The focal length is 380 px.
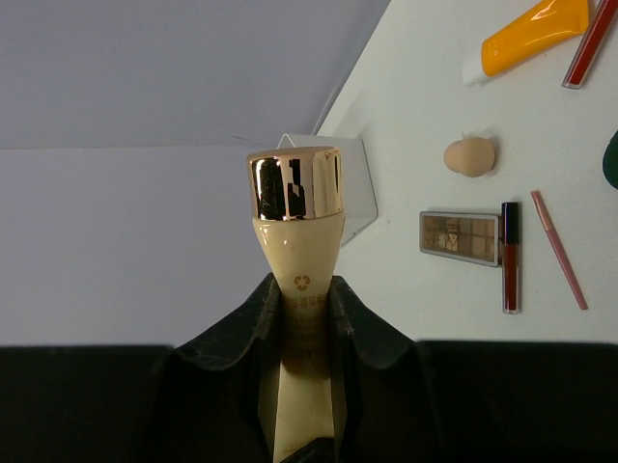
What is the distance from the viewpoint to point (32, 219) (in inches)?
28.55

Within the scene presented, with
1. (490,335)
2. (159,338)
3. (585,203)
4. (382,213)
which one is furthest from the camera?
(159,338)

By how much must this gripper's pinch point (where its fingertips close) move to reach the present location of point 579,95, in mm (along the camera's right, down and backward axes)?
(208, -123, -135)

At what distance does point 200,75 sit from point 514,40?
50.8cm

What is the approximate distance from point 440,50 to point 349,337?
443 millimetres

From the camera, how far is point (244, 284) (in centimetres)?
80.2

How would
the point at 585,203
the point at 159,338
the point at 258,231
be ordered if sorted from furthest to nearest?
the point at 159,338 > the point at 585,203 > the point at 258,231

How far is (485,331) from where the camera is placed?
0.391m

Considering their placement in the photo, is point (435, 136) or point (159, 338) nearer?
point (435, 136)

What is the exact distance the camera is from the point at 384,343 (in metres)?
0.079

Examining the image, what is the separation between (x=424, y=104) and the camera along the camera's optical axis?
470mm

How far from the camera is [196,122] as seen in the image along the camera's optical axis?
0.785 metres

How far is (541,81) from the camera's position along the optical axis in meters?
0.315

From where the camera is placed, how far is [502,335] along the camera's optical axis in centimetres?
36.9

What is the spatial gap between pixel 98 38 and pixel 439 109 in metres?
0.488

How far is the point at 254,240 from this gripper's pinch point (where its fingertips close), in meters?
0.697

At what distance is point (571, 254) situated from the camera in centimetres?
29.8

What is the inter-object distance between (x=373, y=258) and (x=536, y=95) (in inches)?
13.98

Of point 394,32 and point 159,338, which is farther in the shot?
point 159,338

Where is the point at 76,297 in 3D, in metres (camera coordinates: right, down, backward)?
(-0.429, 0.127, -0.706)

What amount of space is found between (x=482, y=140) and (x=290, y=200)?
12.03 inches

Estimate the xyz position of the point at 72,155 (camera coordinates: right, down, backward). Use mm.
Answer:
(-484, -155, -784)

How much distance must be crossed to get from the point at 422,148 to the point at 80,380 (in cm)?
49.1

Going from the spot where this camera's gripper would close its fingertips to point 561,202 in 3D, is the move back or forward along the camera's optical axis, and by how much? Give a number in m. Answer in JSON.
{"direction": "forward", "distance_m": 0.154}

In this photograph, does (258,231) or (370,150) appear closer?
(258,231)

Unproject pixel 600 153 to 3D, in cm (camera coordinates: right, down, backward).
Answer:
(21.4, -5.5, -27.3)

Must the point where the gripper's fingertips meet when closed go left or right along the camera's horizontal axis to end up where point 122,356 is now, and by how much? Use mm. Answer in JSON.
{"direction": "left", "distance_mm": 17}
